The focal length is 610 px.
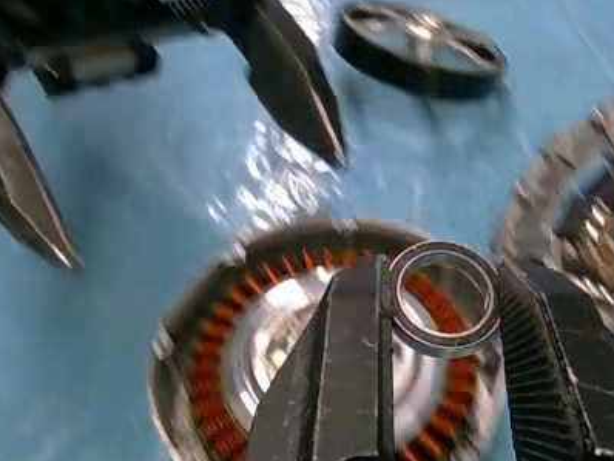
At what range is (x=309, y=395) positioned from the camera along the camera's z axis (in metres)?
0.068

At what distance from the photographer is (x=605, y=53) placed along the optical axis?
340mm

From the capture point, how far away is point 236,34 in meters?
0.198

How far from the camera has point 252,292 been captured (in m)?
0.181

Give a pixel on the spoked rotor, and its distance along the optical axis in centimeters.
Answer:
(421, 48), 28.9 centimeters

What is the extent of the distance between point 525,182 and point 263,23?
0.300 ft

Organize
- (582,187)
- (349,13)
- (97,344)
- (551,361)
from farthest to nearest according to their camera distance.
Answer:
(349,13) → (97,344) → (582,187) → (551,361)

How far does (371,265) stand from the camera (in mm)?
93

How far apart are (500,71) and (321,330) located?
0.248 meters

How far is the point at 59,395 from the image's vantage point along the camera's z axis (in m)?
0.206

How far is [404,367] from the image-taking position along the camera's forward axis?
0.155 m

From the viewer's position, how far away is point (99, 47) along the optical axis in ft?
0.613

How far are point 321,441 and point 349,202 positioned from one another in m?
0.202

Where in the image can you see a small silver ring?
(440, 298)

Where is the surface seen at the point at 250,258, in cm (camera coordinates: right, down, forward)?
(-1.6, 0.8, 18.6)

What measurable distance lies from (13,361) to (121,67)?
0.346 ft

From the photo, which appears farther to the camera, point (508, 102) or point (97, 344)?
point (508, 102)

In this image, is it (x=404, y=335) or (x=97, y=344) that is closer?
(x=404, y=335)

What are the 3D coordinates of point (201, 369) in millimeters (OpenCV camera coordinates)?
(-27, 36, 163)
